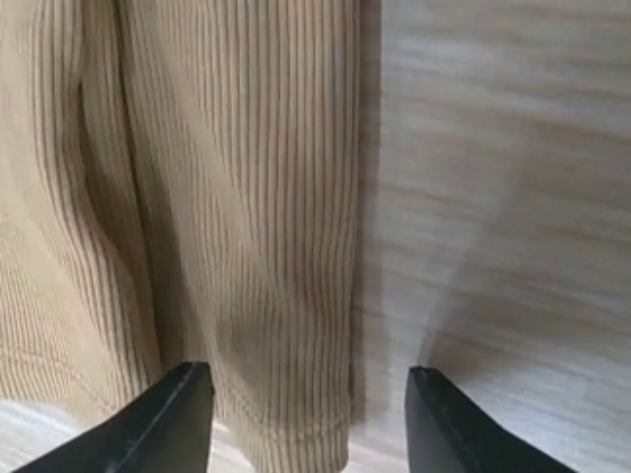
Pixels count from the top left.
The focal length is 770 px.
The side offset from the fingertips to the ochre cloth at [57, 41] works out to 4.2 centimeters left.
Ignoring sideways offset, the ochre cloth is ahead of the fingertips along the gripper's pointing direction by 3.3 centimeters.
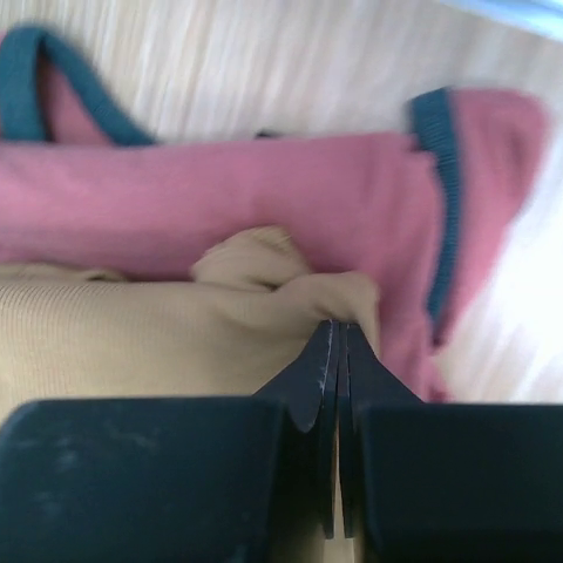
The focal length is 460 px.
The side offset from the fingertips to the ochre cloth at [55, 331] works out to 8.7 centimeters left.
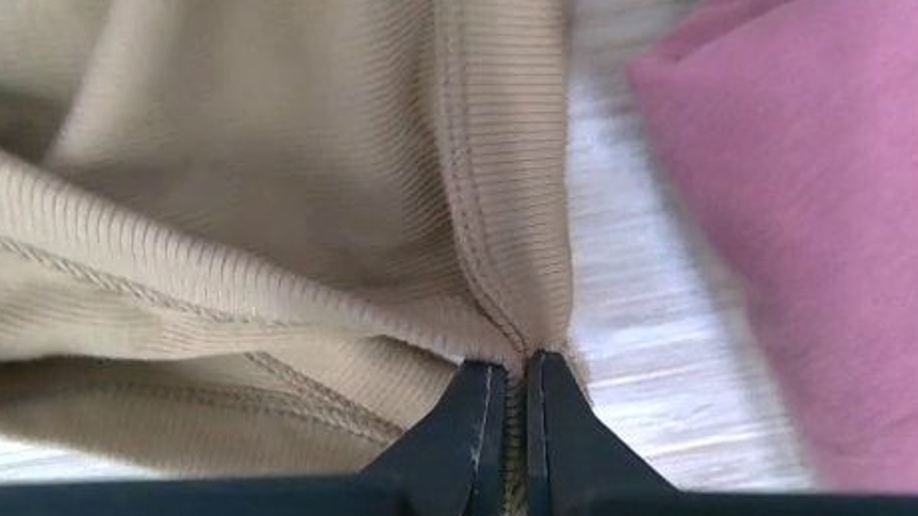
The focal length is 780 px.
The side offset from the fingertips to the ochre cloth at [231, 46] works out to 4.9 centimeters left.
